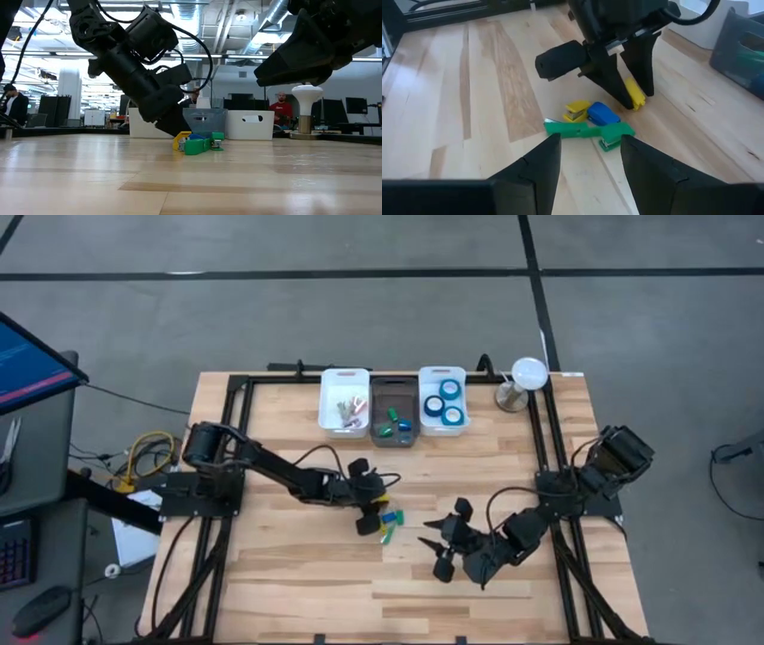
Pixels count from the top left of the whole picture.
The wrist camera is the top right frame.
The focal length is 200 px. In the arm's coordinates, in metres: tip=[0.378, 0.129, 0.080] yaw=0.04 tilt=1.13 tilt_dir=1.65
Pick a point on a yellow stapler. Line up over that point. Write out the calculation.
Yellow stapler: pixel (635, 94)
Going straight down, the gripper lands at: (593, 201)
Gap right in the picture: about 0.061 m
Gap up in the picture: about 0.119 m
Picture right, in the arm's axes = (cos(yaw), sin(yaw)) = (cos(0.04), sin(0.04)) = (0.999, 0.040)
Picture up, in the arm's axes = (-sin(yaw), cos(yaw)) = (-0.040, 0.999)
Move = gap right * picture right + gap up * picture up = 0.061 * (0.999, 0.040) + 0.119 * (-0.040, 0.999) = (0.056, 0.121) m
New position = tip + move = (0.378, 0.129) + (0.056, 0.121) = (0.434, 0.250) m
Length of the move = sqrt(0.056^2 + 0.121^2) = 0.133 m
Lined up to begin with (within 0.02 m)? 0.133 >= 0.02, so no
